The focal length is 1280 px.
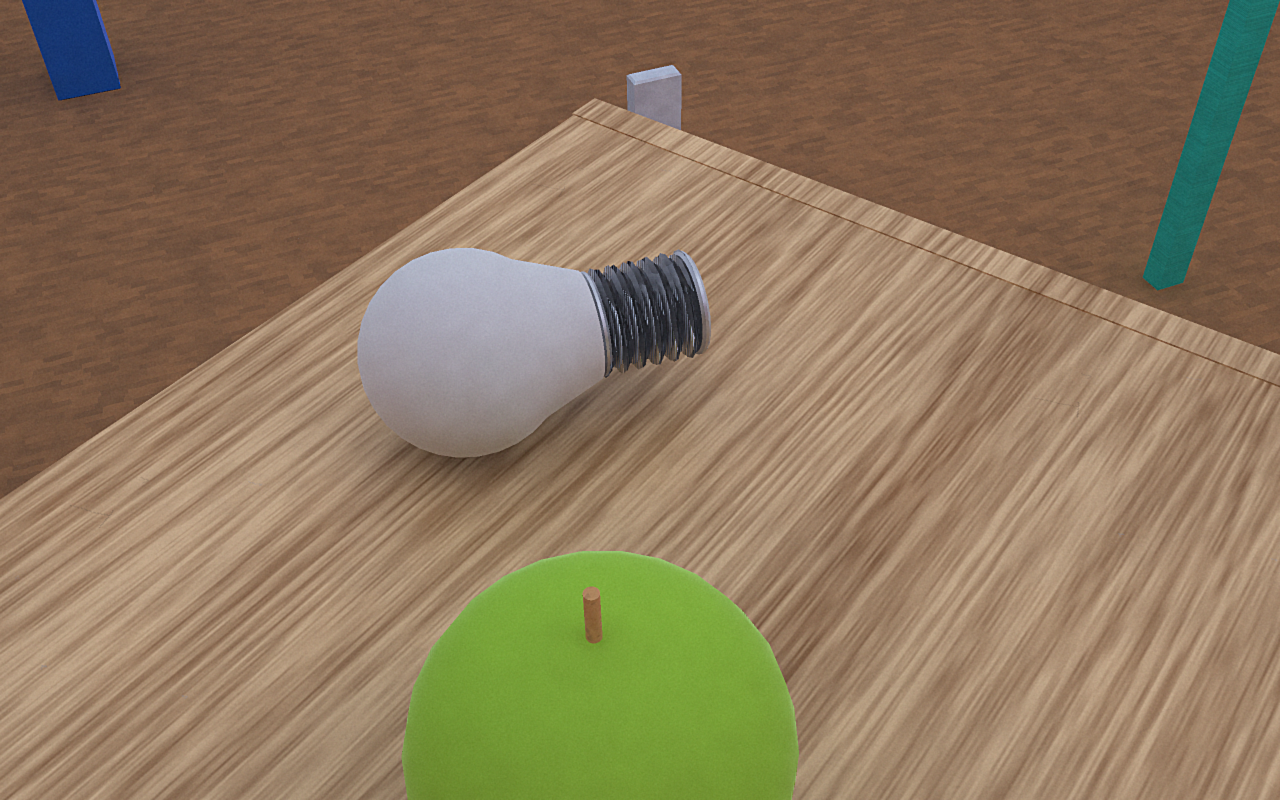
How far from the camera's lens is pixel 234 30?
11.911 ft

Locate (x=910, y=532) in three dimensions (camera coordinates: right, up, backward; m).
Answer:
(0.059, -0.029, -0.282)

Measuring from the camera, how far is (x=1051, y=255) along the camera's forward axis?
9.175 feet

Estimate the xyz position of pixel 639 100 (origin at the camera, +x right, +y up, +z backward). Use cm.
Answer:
(-0.1, 53.4, -228.8)

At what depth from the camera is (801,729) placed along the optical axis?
24.6 cm

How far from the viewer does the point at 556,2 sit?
12.229 ft

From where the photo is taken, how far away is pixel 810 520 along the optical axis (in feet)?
0.934

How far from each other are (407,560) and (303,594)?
23mm

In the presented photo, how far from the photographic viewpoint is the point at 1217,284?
271.3 cm

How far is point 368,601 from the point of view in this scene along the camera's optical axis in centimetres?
27.0

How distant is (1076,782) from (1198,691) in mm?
35

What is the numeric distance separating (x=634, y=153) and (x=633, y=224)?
3.8 cm

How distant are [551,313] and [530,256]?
8.2 cm

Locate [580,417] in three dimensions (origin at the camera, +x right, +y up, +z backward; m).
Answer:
(-0.014, -0.004, -0.310)

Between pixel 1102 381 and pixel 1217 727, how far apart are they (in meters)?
0.099

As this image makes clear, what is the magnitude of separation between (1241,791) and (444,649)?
148 mm

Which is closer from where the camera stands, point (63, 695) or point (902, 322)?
point (63, 695)

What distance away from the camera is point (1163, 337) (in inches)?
12.90

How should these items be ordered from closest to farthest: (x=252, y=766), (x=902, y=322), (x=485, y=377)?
1. (x=252, y=766)
2. (x=485, y=377)
3. (x=902, y=322)

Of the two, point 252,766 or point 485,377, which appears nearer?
point 252,766

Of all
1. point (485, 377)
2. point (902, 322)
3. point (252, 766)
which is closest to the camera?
point (252, 766)

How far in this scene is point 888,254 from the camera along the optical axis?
1.169 feet
